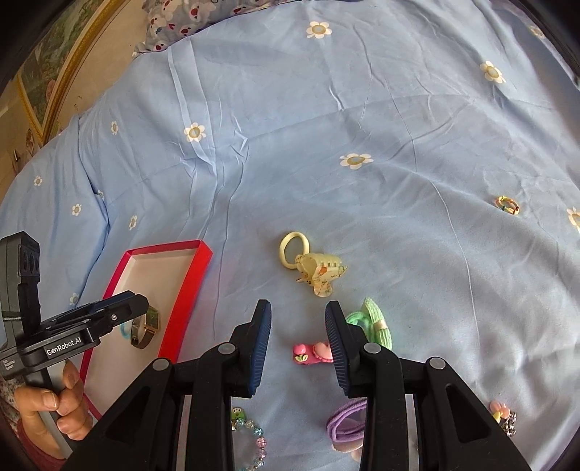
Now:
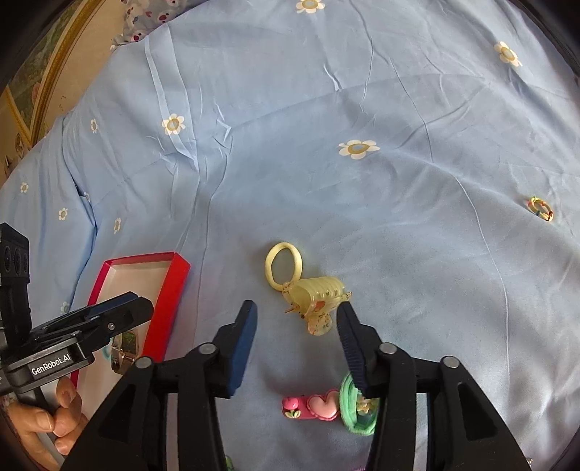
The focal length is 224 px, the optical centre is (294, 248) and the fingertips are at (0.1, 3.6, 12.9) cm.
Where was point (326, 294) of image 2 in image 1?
[328, 263]
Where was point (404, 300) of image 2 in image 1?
[387, 271]
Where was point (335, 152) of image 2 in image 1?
[337, 163]
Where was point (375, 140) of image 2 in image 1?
[370, 154]
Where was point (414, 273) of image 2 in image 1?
[394, 251]
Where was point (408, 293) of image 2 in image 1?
[390, 266]
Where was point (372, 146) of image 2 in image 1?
[367, 159]
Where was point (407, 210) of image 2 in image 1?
[392, 207]
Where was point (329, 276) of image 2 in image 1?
[330, 254]
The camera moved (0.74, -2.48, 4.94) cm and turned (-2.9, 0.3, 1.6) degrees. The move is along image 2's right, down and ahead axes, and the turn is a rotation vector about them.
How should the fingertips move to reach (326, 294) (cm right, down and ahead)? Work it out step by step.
Same point in image 1: (328, 263)
Lens distortion: small
Without the rotation = (328, 263) rotated by (2.9, -0.3, -1.6) degrees = (327, 251)
Shift in y = 251 - 294 = -43 px
Pixels from centre = 251 - 248 = 3 px
Depth = (focal length · move down - pixels from centre · move ahead) / shift = (224 · (-2.48) - 3 · 4.94) / (-43) = (-555.52 - 14.82) / (-43) = -570.34 / (-43) = 13.3 cm
Right of the camera = (x - centre x) · depth / focal length = (326 - 294) · 13.3 / 224 = 1.9 cm
Down from the camera = (y - centre y) · depth / focal length = (294 - 248) · 13.3 / 224 = 2.7 cm
From the fingertips = (right, down, depth) - fingertips = (1.9, 2.7, 13.3) - (0.1, 3.6, 12.9) = (1.8, -0.9, 0.4) cm
Would closing now pinch that exact spot? maybe
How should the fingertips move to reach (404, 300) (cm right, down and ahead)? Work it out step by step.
Same point in image 1: (387, 271)
Lens distortion: too large to triangulate
Estimated depth ≈ 12.8 cm
Right of the camera ≈ 7.0 cm
Down from the camera ≈ 3.3 cm
From the fingertips = (right, down, depth) - fingertips = (7.0, 3.3, 12.8) - (0.1, 3.6, 12.9) = (6.9, -0.3, -0.1) cm
Would closing now pinch that exact spot? no
